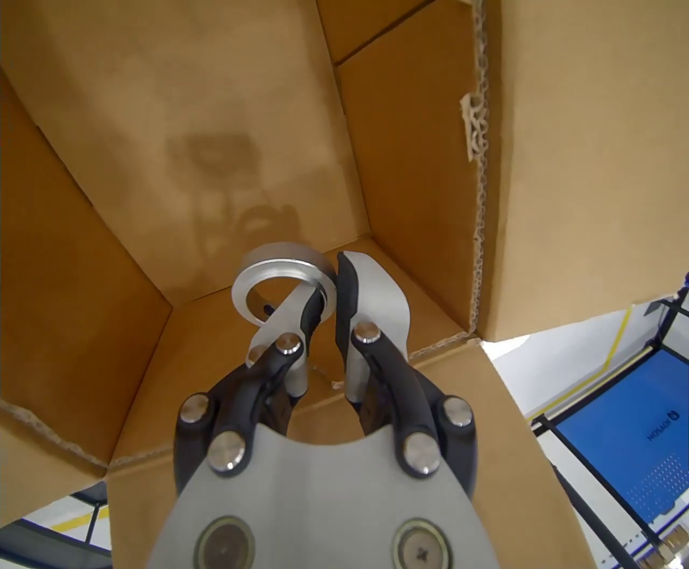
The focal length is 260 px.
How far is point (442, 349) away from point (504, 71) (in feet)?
0.43

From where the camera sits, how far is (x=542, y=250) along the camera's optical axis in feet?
0.36

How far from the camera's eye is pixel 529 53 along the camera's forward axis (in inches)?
2.84

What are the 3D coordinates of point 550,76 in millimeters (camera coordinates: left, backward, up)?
(-71, -74, 65)

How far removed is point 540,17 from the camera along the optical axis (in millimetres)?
67

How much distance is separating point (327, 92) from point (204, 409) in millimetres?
223

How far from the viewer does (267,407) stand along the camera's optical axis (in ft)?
0.24

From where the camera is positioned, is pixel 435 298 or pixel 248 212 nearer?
pixel 435 298

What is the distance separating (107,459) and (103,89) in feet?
0.79

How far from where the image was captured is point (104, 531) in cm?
129.9

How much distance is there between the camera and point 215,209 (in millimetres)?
219

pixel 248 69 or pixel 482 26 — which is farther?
pixel 248 69

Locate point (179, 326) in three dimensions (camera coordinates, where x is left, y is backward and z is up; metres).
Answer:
(0.138, -0.230, -0.046)

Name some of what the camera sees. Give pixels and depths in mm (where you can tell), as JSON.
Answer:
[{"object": "bare box floor", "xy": [177, 106], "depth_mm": 180}, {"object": "silver metal ring", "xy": [283, 288]}]

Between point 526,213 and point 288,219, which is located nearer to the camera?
point 526,213

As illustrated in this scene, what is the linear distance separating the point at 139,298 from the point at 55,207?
3.45 inches

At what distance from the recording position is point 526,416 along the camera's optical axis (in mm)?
2064

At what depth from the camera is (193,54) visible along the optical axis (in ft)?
0.55
